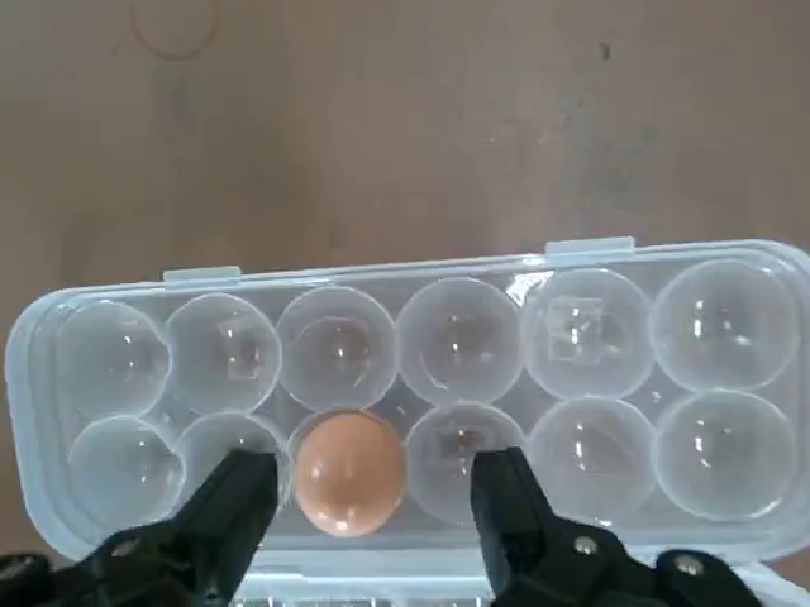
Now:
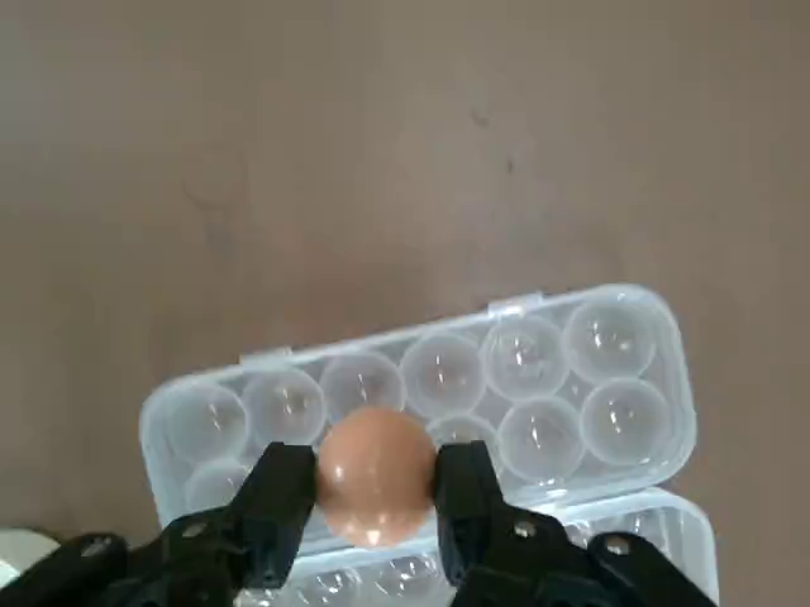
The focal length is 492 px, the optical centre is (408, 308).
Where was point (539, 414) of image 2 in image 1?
[593, 422]
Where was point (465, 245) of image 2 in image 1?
[520, 160]
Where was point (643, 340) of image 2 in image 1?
[776, 337]
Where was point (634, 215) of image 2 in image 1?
[786, 148]
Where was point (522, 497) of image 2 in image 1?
hidden
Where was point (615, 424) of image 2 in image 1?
[704, 455]
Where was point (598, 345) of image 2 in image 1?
[697, 335]
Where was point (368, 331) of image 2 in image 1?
[361, 266]
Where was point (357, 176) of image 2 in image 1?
[377, 35]
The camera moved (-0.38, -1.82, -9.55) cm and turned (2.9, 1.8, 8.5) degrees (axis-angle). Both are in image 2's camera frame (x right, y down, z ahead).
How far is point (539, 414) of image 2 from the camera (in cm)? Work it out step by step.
Same point in image 1: (593, 422)
Lens distortion: small
With the camera's turn undone = (593, 422) rotated by (-2.9, -1.8, -8.5) degrees = (594, 419)
Disparity in x = 594 - 539 = 55 px
Pixels from centre = 594 - 408 = 186 px
Depth = (focal length × move right - pixels from centre × move ahead) / disparity = (492 × (-0.38) - 186 × (-9.55)) / 55 = (-186.96 - (-1776.3)) / 55 = 1589.34 / 55 = 28.9 cm
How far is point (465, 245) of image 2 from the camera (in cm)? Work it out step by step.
Same point in image 1: (520, 160)
Lens distortion: small
With the camera's turn undone = (520, 160) rotated by (-2.9, -1.8, -8.5) degrees = (482, 174)
Disparity in y = 174 - 245 = -71 px
Pixels from centre = 174 - 308 = -134 px
Depth = (focal length × move down - pixels from centre × move ahead) / disparity = (492 × (-1.82) - (-134) × (-9.55)) / (-71) = (-895.44 - 1279.7) / (-71) = -2175.14 / (-71) = 30.6 cm
